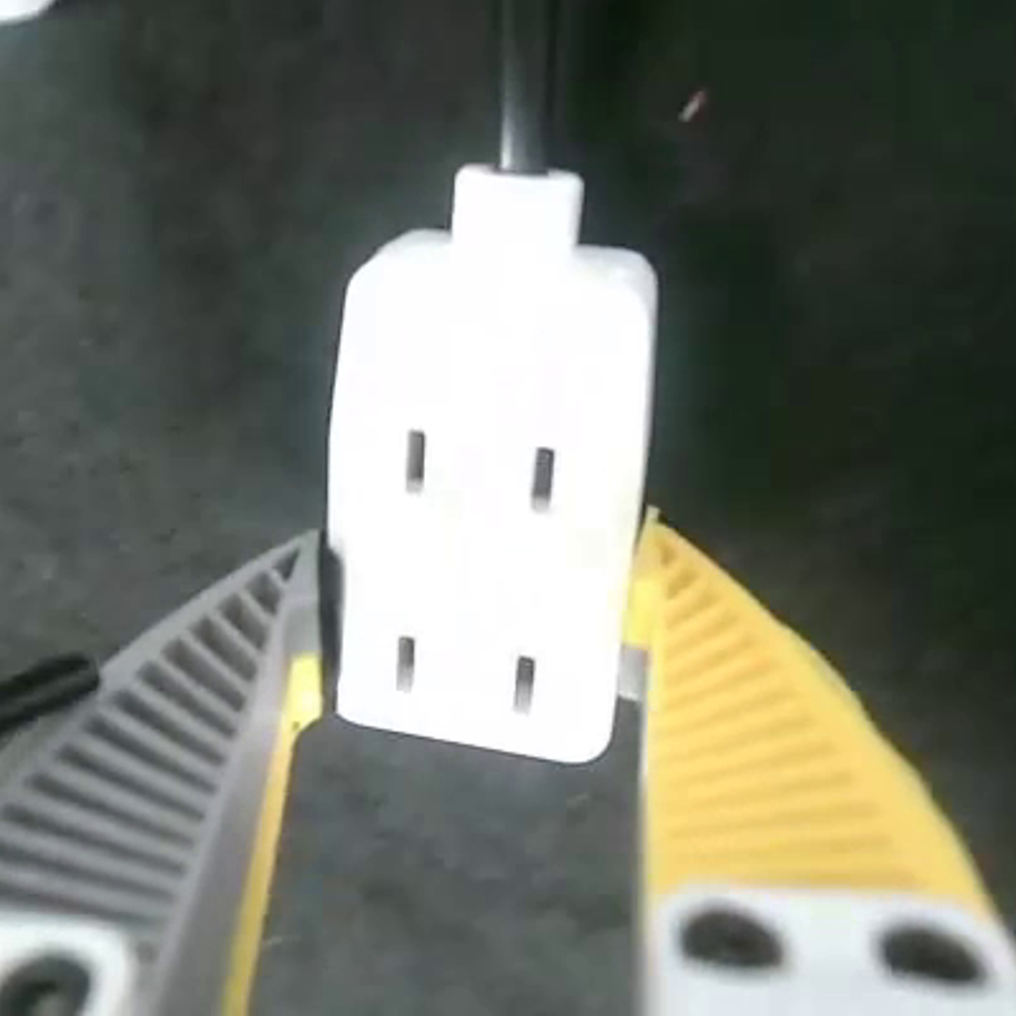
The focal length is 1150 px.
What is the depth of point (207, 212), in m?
0.12
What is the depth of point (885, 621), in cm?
12.8
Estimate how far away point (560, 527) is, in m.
0.11
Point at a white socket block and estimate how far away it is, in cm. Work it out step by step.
Position in the image: (491, 400)
Edges: (458, 740), (515, 176)
Span in the image = √((515 − 458)² + (740 − 176)²) = 567 px
Real span ≈ 5.5 cm
Distance = focal length × real span / span in the image = 1150 × 5.5 / 567 = 11.2 cm
